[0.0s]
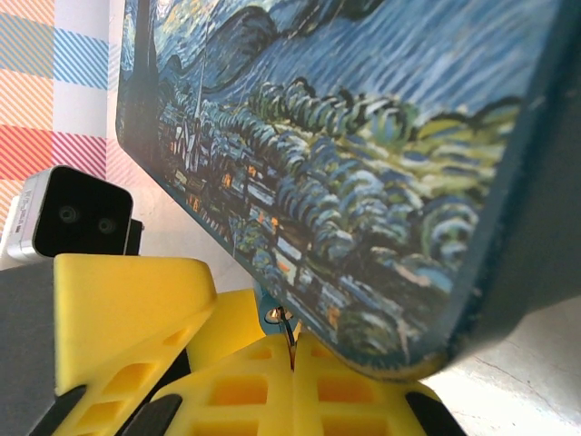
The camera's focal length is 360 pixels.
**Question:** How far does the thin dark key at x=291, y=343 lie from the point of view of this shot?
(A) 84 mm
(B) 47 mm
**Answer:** (A) 84 mm

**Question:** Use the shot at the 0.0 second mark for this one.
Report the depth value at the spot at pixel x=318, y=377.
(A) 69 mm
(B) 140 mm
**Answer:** (A) 69 mm

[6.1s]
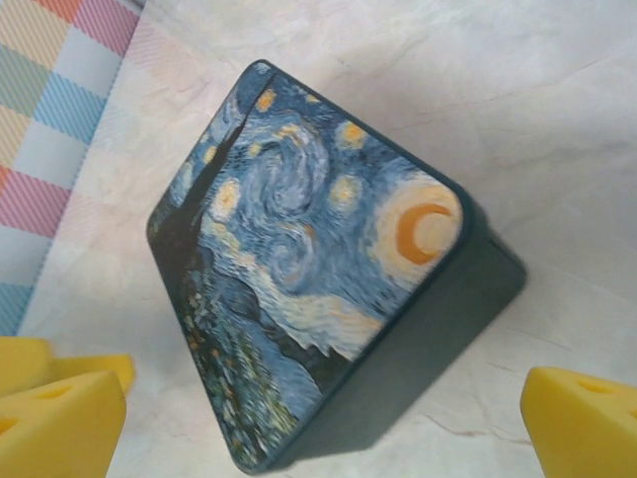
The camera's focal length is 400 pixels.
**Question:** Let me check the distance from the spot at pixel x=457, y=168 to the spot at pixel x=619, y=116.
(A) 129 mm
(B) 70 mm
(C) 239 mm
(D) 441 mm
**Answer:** (B) 70 mm

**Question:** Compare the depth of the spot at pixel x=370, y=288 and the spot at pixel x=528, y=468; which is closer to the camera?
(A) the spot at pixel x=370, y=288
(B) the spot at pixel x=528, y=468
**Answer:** (A) the spot at pixel x=370, y=288

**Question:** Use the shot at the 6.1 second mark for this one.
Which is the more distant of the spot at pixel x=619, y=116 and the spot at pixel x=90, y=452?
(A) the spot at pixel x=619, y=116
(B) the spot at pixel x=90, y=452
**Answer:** (A) the spot at pixel x=619, y=116

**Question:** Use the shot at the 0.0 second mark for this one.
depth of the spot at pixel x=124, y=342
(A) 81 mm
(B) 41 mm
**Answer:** (A) 81 mm

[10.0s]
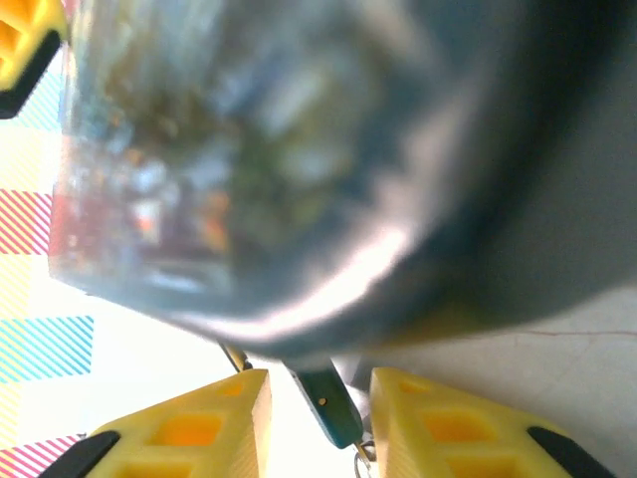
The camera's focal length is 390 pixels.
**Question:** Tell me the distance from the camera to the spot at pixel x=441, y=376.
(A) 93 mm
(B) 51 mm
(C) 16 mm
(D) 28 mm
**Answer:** (A) 93 mm

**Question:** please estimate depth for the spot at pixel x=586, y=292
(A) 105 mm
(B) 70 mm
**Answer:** (B) 70 mm

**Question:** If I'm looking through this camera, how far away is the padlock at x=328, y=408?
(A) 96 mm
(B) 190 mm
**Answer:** (A) 96 mm

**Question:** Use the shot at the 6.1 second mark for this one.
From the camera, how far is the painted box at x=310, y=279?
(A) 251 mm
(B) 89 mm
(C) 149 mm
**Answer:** (C) 149 mm

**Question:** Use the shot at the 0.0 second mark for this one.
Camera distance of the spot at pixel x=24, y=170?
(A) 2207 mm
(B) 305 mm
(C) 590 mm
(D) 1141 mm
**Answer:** (C) 590 mm

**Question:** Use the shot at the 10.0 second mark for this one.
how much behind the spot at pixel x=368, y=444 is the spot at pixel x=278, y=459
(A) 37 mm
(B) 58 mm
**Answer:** (A) 37 mm

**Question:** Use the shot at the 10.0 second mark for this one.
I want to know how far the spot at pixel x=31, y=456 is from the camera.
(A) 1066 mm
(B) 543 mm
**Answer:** (B) 543 mm

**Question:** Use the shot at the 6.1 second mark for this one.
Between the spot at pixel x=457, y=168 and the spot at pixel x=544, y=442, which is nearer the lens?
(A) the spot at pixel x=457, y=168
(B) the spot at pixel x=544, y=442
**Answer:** (B) the spot at pixel x=544, y=442

